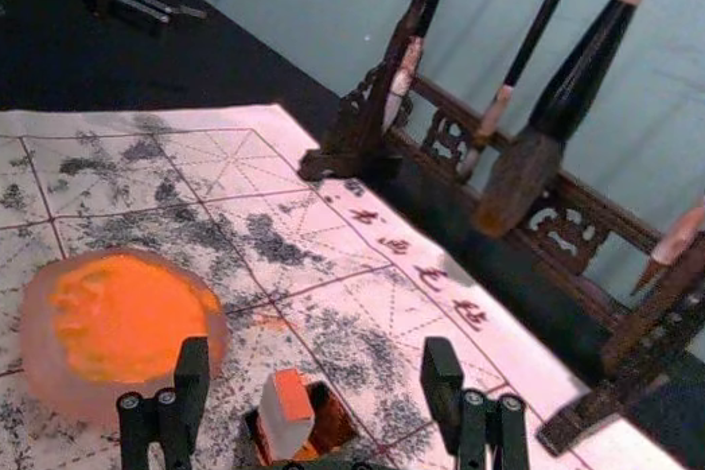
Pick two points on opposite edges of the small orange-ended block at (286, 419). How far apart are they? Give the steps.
Actual size: about 2.6 cm
Edges: (271, 374), (297, 451)
Size in the image = sqrt((297 - 271)^2 + (451 - 374)^2) = 81 px
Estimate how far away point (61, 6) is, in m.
0.642
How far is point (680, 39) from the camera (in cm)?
35.6
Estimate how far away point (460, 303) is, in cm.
34.2
